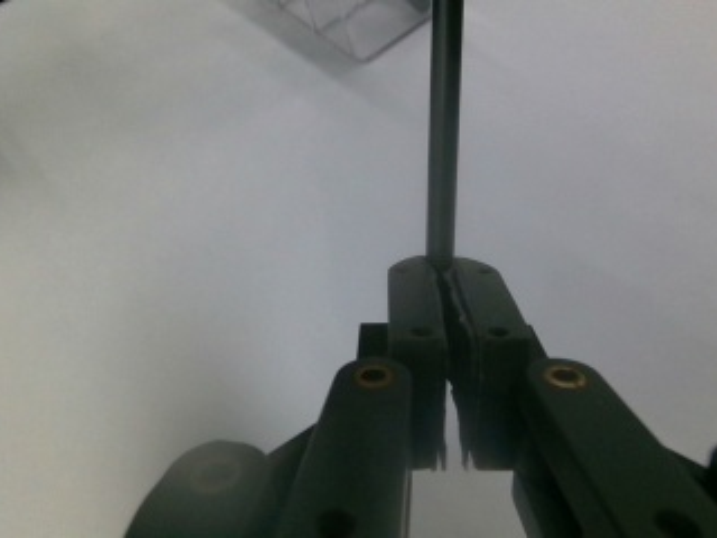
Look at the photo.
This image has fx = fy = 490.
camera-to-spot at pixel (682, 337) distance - 0.163 meters
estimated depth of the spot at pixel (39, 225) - 0.264 meters
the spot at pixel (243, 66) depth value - 0.289 meters
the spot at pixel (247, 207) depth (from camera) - 0.238 meters
